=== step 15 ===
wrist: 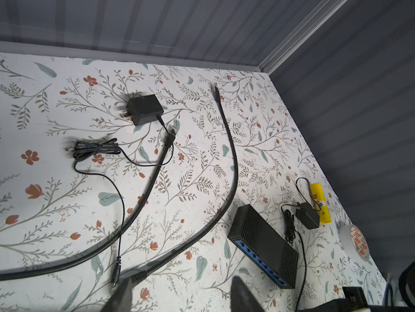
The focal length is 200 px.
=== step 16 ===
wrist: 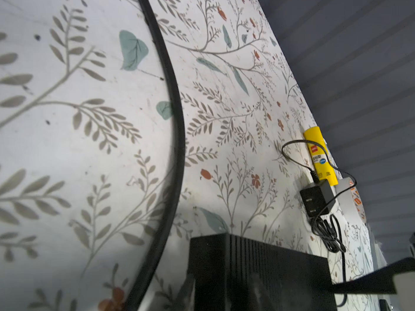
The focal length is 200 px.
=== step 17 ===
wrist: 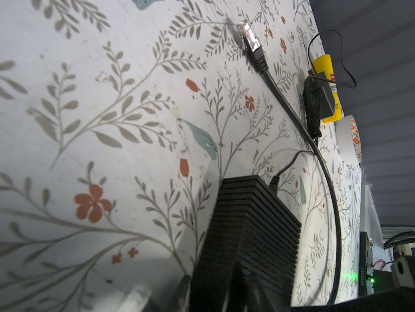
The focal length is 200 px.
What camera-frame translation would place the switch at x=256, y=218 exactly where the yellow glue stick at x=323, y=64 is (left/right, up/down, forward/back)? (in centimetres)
13.4 right, 17.7 up and 17.7 forward
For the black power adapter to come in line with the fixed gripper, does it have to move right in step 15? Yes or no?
yes
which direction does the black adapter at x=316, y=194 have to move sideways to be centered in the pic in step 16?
left
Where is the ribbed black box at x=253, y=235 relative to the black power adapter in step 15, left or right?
right
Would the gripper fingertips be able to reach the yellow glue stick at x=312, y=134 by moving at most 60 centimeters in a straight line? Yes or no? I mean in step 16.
yes
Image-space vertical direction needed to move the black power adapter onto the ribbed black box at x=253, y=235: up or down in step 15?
down
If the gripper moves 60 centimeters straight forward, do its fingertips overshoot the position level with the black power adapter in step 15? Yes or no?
yes
